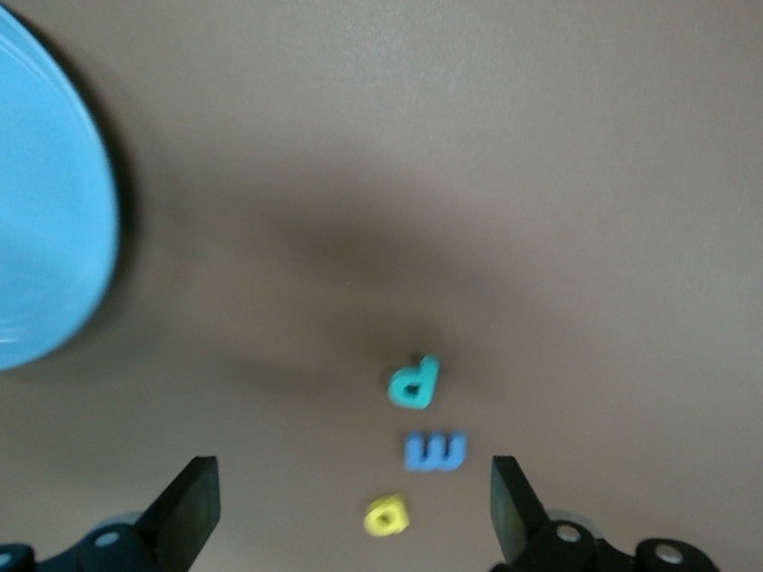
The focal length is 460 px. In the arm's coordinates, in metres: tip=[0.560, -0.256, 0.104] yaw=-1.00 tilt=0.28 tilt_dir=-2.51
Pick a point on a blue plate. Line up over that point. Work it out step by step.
Blue plate: pixel (60, 221)
Going straight down, the gripper lands at: (362, 328)
Gap right in the picture ~ -0.153 m
Gap up in the picture ~ 0.070 m
Picture right, in the arm's axes = (cos(yaw), sin(yaw)) = (cos(-1.00), sin(-1.00)) = (0.540, -0.841)
Picture up, in the arm's axes = (-sin(yaw), cos(yaw)) = (0.841, 0.540)
Move = gap right * picture right + gap up * picture up = -0.153 * (0.540, -0.841) + 0.070 * (0.841, 0.540) = (-0.024, 0.166) m
New position = tip + move = (0.560, -0.256) + (-0.024, 0.166) = (0.536, -0.090) m
Distance to move = sqrt((-0.024)**2 + 0.166**2) = 0.168 m
Lined up to begin with (within 0.02 m)? 0.168 >= 0.02, so no
